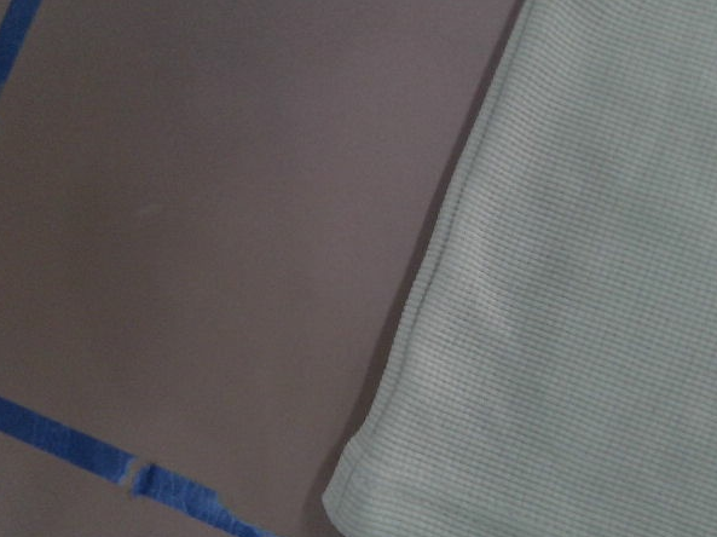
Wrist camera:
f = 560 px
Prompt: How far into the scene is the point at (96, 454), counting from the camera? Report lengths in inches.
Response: 6.6 in, roughly.

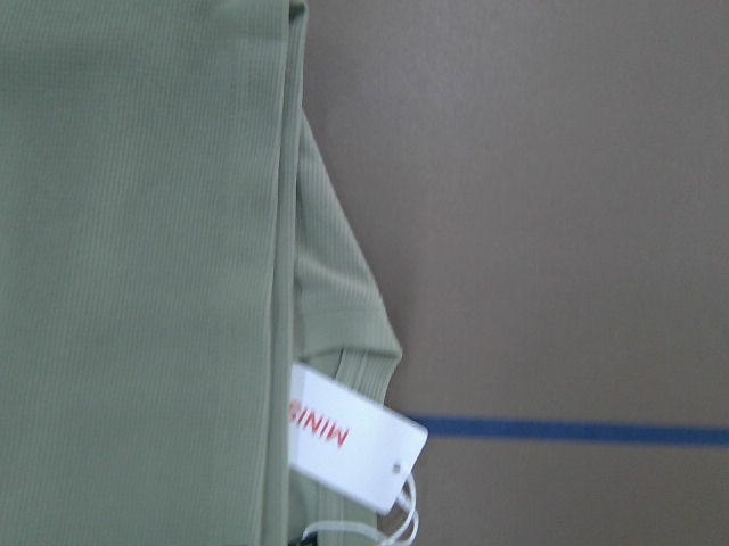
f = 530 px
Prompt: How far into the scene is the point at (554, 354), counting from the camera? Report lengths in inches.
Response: 9.8 in, roughly.

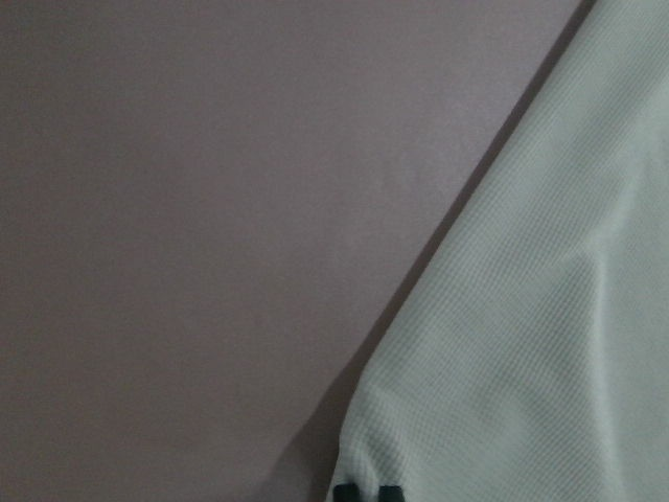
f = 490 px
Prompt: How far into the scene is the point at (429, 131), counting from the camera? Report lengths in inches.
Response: 6.9 in, roughly.

